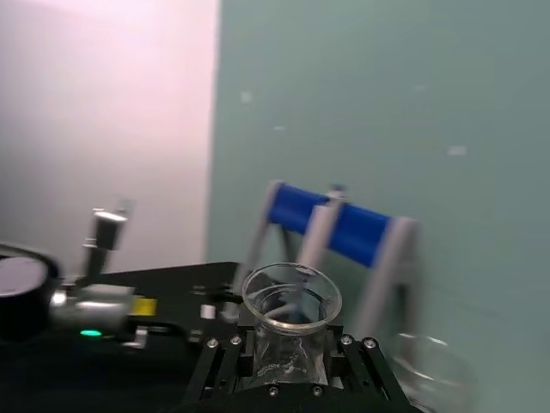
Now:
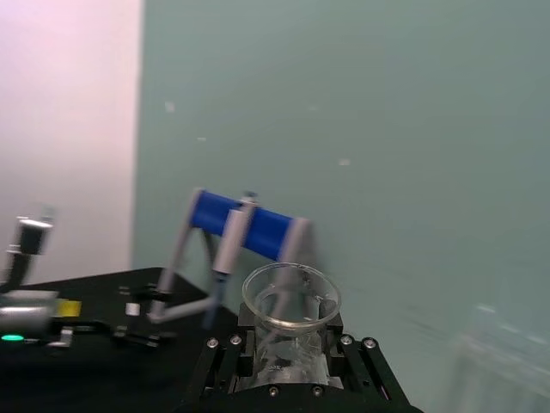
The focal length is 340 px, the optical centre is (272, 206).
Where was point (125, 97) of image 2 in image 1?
[201, 90]
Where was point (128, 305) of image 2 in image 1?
[203, 306]
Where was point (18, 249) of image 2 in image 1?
[94, 243]
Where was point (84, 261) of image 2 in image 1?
[162, 253]
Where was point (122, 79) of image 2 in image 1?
[199, 71]
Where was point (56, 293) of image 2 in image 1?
[132, 290]
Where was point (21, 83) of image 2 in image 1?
[109, 79]
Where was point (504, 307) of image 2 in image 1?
out of view
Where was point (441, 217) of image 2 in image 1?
out of view
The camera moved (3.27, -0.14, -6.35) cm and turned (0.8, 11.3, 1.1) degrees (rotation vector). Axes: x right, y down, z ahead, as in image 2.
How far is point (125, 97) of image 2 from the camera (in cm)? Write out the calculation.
Match in image 1: (201, 90)
Lens distortion: small
Without the rotation = (201, 90) rotated by (-0.8, -11.3, -1.1) degrees = (125, 90)
Shift in y = 90 - 97 = -7 px, too small to triangulate
Depth ~ 104.8 cm
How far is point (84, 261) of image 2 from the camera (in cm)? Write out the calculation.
Match in image 1: (162, 253)
Lens distortion: small
Without the rotation = (162, 253) rotated by (-0.8, -11.3, -1.1) degrees = (83, 265)
Shift in y = 265 - 261 = 4 px, too small to triangulate
Depth ~ 108.8 cm
